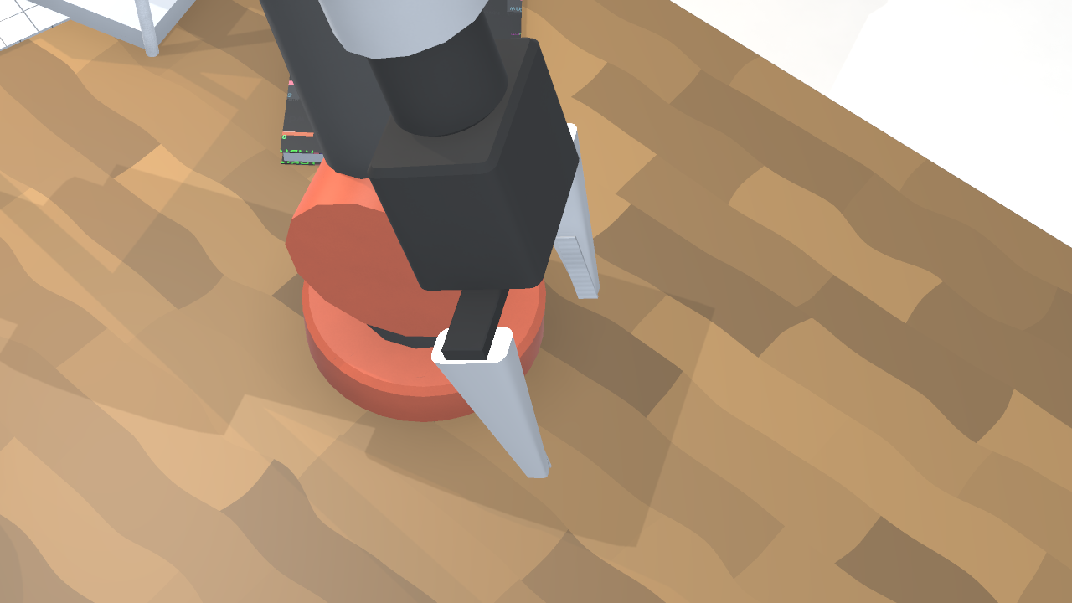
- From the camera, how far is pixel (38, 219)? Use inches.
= 41.0
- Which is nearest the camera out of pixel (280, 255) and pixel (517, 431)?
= pixel (517, 431)
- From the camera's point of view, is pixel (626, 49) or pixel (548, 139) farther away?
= pixel (626, 49)
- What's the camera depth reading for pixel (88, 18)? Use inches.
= 44.4
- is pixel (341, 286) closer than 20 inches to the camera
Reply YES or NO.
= NO
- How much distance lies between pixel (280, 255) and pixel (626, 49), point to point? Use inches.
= 10.8
